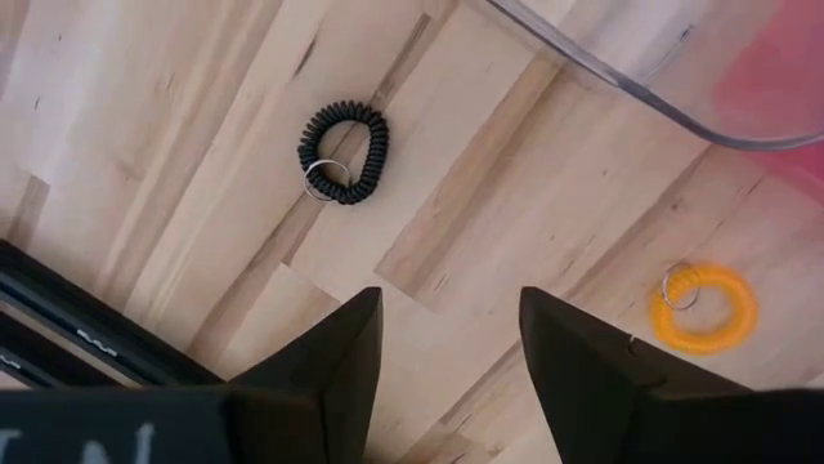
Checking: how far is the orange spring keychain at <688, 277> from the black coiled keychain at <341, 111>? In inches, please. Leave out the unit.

7.8

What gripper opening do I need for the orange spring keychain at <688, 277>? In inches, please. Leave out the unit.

2.1

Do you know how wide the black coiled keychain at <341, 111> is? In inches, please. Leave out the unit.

1.7

